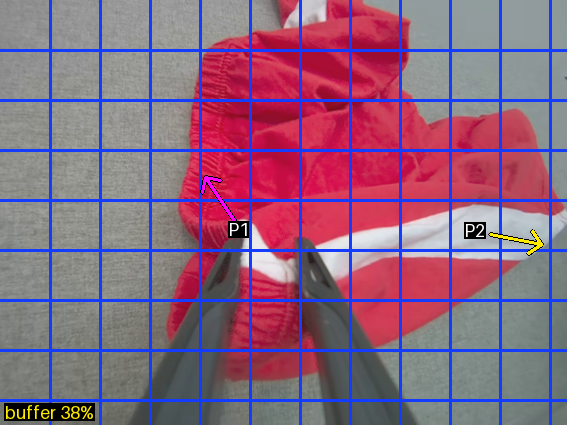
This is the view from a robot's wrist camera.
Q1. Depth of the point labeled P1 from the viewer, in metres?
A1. around 0.132 m

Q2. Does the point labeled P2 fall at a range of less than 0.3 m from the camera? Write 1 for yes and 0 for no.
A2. 1

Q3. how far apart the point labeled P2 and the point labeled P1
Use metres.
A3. around 0.228 m

